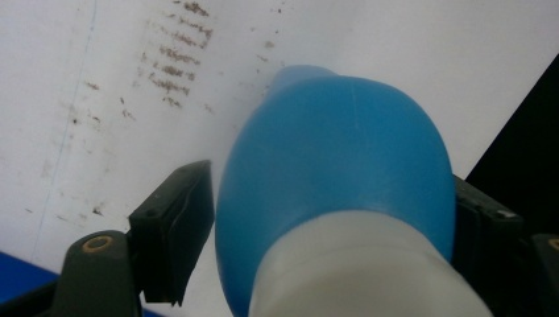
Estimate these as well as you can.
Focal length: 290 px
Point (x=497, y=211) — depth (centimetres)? 7.0 cm.
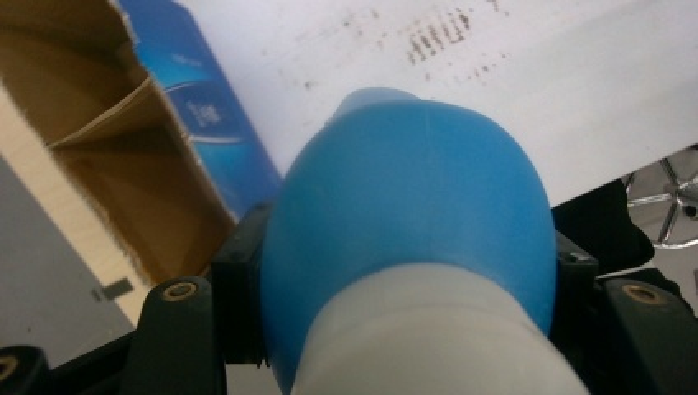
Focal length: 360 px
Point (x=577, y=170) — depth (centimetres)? 41.6 cm.
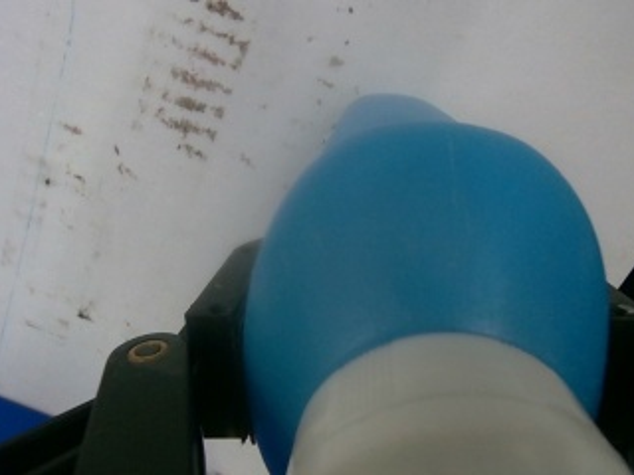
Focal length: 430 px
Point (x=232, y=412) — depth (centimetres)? 7.9 cm.
